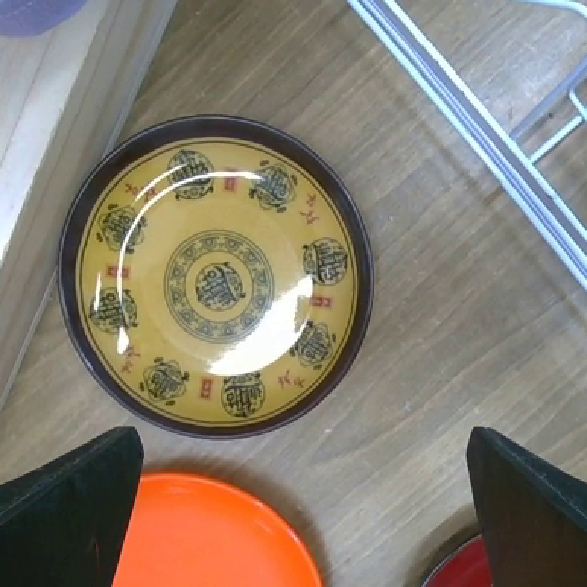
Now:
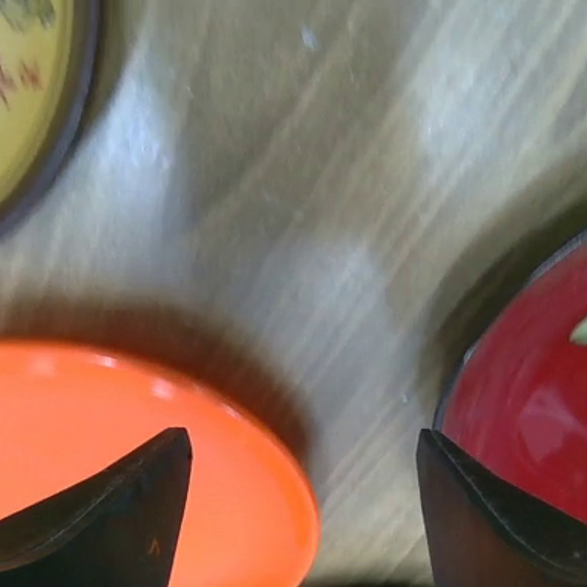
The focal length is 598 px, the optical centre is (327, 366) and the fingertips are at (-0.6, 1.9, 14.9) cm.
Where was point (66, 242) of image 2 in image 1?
[264, 448]
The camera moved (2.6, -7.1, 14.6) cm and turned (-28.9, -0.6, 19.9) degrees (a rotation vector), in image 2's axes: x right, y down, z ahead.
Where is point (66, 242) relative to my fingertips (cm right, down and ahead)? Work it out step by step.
Same point in image 1: (264, 448)
Lens distortion: small
Corrected for the turn = (264, 448) rotated by (28.9, 0.6, -19.9) degrees = (246, 159)
Shift in x = 246 - 66 = 180 px
Pixels from centre = 246 - 327 = -81 px
Depth = (focal length * move right - pixels from centre * move ahead) / shift = (598 * 2.6 - (-81) * 14.6) / 180 = (1554.8 - (-1182.6)) / 180 = 2737.4 / 180 = 15.2 cm
Right of the camera = (x - centre x) * depth / focal length = (66 - 327) * 15.2 / 598 = -6.6 cm
Down from the camera = (y - centre y) * depth / focal length = (242 - 366) * 15.2 / 598 = -3.2 cm
From the fingertips = (right, down, depth) - fingertips = (-6.6, -3.2, 15.2) - (-0.6, 1.9, 14.9) = (-6.0, -5.1, 0.3) cm
Between the fingers? no
